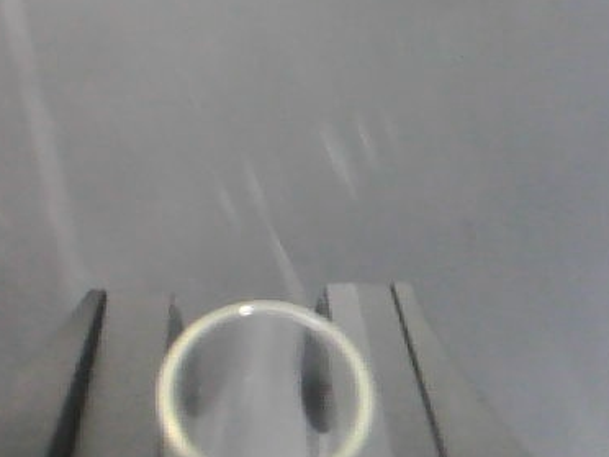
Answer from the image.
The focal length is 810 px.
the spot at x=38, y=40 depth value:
0.339 meters.
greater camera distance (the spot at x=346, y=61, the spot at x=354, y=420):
The spot at x=346, y=61.
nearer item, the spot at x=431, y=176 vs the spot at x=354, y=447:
The spot at x=354, y=447.
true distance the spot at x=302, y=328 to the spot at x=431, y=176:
0.186 meters.
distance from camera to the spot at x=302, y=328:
0.098 meters.
